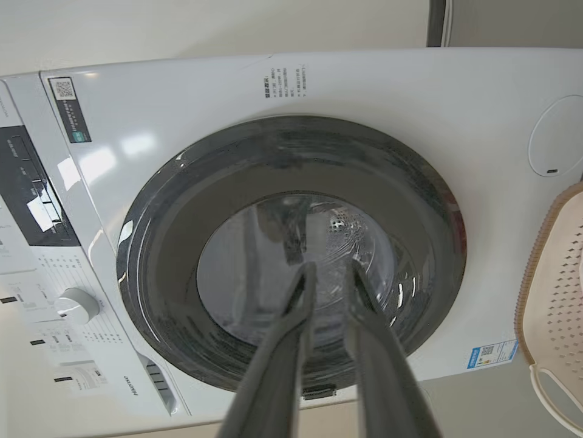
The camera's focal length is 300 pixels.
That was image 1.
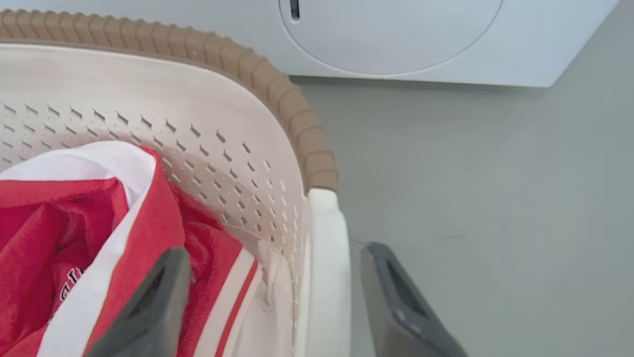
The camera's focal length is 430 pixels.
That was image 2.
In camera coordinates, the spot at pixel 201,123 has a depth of 0.178 meters.
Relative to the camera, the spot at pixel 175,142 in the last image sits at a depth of 0.189 meters.
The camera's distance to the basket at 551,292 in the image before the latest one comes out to 0.389 meters.
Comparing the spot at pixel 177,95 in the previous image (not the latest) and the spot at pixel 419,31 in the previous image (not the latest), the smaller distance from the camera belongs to the spot at pixel 177,95 in the previous image (not the latest).
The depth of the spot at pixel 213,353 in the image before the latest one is 0.499 meters.
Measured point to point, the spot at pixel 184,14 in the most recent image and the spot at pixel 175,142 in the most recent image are 0.115 meters apart.
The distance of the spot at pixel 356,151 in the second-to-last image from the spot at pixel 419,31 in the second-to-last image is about 0.677 meters.
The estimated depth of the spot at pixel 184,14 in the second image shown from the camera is 0.265 meters.
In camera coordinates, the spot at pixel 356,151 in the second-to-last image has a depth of 0.351 meters.
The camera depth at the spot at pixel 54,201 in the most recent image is 0.189 meters.
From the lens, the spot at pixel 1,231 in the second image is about 0.188 meters away.
